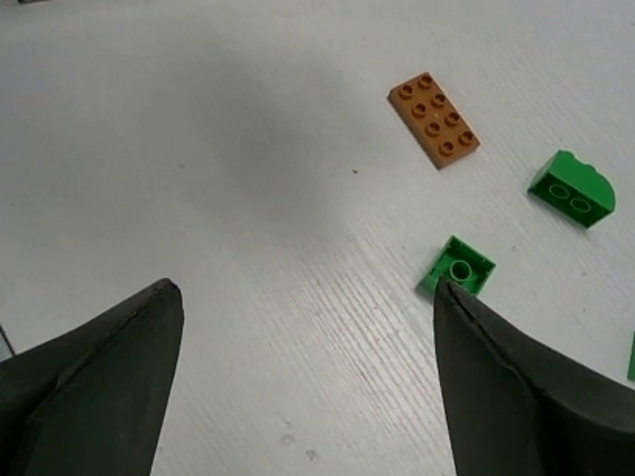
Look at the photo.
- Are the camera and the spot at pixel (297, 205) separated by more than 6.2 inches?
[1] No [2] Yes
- 2
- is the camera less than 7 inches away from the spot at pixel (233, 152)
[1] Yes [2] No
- 2
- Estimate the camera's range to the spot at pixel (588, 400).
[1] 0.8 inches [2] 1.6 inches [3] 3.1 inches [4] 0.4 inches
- 3
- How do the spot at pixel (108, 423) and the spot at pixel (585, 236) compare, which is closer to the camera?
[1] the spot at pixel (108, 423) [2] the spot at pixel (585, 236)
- 1
